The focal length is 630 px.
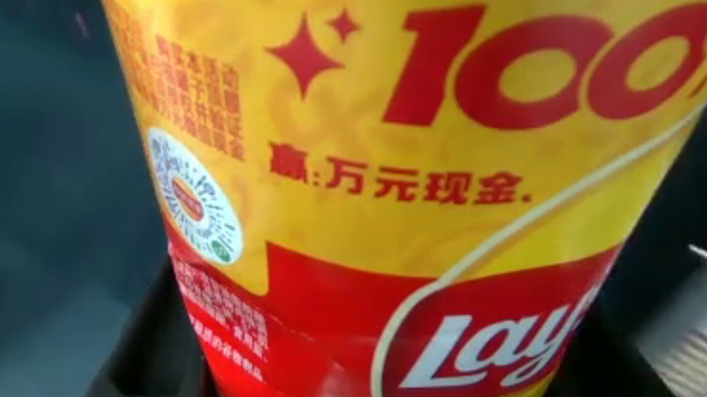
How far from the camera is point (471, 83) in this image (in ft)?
0.149

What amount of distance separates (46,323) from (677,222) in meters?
0.316

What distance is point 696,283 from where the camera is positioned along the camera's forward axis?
0.301 metres

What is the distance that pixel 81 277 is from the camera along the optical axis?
338 mm

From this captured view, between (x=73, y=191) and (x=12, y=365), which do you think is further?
(x=73, y=191)

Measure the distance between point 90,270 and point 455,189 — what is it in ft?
1.092

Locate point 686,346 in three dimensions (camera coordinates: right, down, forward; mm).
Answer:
(137, 62, 265)

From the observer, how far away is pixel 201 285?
0.227 ft

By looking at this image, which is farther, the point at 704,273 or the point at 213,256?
the point at 704,273

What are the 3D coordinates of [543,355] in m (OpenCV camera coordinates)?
(0.022, 0.019, 0.074)

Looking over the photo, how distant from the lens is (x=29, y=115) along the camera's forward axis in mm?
421

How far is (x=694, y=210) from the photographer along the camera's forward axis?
0.949ft

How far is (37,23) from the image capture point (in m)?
0.455

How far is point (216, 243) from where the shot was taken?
0.201ft

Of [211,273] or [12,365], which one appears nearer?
[211,273]

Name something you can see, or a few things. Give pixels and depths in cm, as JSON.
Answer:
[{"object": "can", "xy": [469, 168], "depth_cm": 5.0}]

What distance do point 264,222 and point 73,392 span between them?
28.8cm
